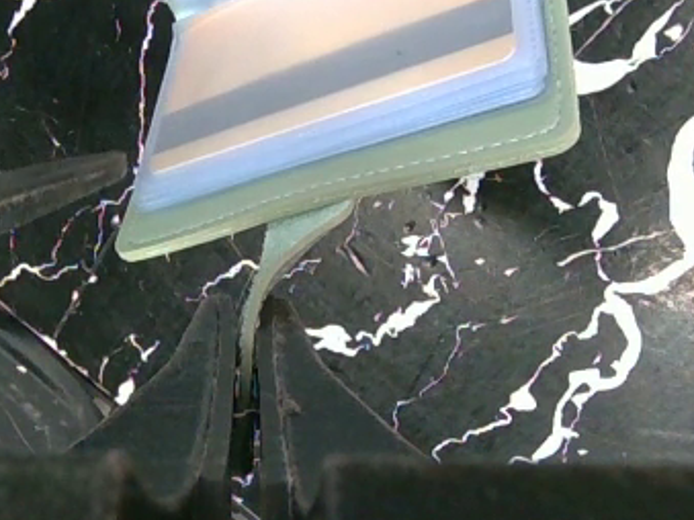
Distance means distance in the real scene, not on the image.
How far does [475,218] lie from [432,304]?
0.095 ft

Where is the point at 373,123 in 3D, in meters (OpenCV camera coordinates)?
(0.005, -0.026, 0.154)

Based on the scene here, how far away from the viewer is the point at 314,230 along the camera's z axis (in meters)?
0.151

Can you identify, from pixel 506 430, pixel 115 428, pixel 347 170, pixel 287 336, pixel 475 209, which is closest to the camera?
pixel 115 428

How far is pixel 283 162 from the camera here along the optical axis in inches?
6.40

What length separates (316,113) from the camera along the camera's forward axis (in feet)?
0.536

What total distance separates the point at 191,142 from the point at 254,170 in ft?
0.076

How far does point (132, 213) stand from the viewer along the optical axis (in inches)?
7.11

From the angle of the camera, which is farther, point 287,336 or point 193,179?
point 193,179

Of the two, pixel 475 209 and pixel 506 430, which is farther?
pixel 506 430

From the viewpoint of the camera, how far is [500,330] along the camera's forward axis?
0.755 feet

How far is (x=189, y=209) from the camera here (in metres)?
0.172

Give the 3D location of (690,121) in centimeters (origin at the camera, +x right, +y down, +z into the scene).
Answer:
(8.0, -3.3, 19.6)

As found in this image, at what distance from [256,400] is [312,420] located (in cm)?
1.1

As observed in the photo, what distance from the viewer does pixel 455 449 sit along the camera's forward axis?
249mm

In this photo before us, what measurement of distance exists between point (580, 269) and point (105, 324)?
15.6 cm

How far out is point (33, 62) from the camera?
24.2 centimetres

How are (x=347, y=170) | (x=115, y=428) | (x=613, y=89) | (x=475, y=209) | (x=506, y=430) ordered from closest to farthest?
(x=115, y=428) < (x=347, y=170) < (x=613, y=89) < (x=475, y=209) < (x=506, y=430)

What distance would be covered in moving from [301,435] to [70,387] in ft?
0.763

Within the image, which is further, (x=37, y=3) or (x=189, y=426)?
(x=37, y=3)

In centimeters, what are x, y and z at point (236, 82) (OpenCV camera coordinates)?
(-2.6, -4.1, 18.4)

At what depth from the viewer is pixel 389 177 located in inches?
5.86

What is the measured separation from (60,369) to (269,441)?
0.757ft
